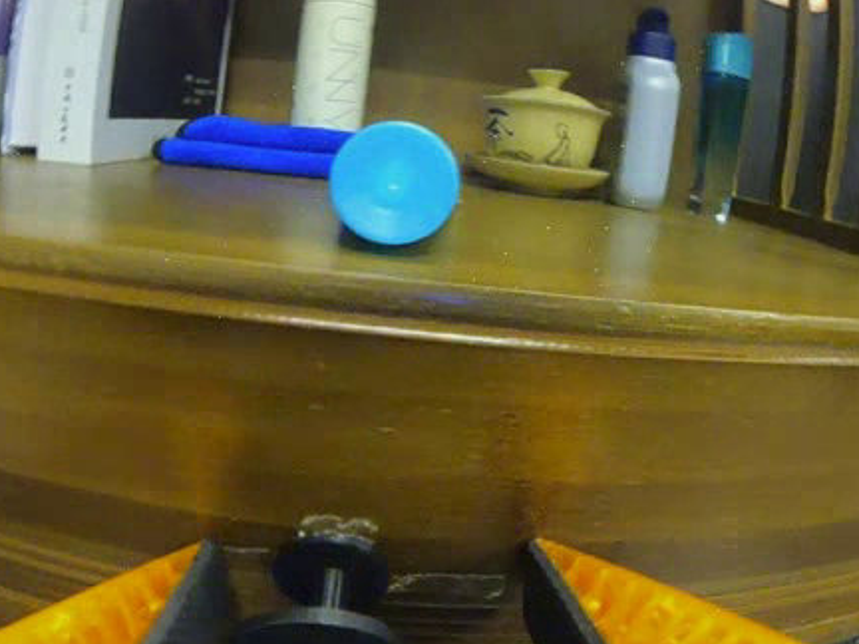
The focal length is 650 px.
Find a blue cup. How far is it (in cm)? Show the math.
Pixel: (394, 179)
Endpoints: (329, 185), (460, 185)
Span in pixels = 460 - 329 = 131 px
True span: about 3.1 cm
Distance = focal length * true span / span in pixels = 650 * 3.1 / 131 = 15.4 cm
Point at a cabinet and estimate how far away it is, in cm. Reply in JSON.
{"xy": [358, 410], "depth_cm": 12.8}
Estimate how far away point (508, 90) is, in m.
0.451
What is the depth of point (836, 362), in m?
0.121
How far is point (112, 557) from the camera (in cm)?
14.2
